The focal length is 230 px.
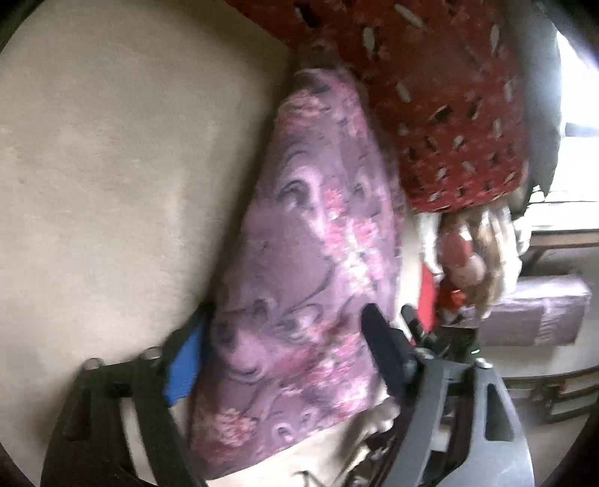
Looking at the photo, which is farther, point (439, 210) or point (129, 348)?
point (439, 210)

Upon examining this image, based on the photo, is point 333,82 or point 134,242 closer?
point 134,242

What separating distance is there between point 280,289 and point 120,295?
6.9cm

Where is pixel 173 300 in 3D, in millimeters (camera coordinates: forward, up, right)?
(90, -24, -51)

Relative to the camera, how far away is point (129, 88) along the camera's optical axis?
0.069 metres

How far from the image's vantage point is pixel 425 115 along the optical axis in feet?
0.917

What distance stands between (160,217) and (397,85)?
0.345m

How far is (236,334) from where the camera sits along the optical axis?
0.089 meters

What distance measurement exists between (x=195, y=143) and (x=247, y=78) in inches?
2.53

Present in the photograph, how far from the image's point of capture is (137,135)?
77mm

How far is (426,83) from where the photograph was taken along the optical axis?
22.3 centimetres

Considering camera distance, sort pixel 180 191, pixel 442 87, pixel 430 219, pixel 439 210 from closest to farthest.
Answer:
pixel 180 191 → pixel 442 87 → pixel 439 210 → pixel 430 219

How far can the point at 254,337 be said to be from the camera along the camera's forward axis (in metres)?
0.091

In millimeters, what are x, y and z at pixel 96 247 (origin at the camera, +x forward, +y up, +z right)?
(67, 0, -76)

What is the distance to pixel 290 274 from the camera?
99 mm

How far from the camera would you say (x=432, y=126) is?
0.291 meters

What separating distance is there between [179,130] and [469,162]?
0.477 metres
